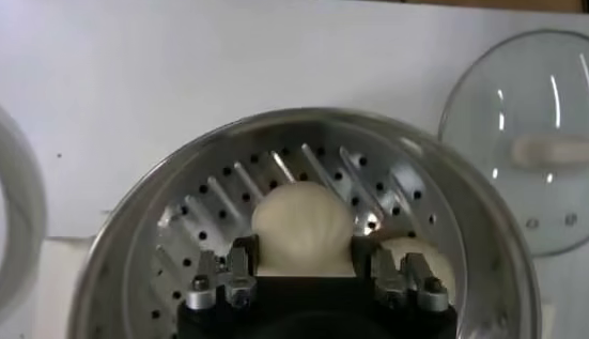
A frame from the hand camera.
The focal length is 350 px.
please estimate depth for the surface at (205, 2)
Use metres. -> 0.389 metres
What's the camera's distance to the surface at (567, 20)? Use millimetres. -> 443 millimetres
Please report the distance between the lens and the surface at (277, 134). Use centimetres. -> 27.0 centimetres
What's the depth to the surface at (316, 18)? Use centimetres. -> 40.6 centimetres
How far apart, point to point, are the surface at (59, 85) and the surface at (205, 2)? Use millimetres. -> 188 millimetres
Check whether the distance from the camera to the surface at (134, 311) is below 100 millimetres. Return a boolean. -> false
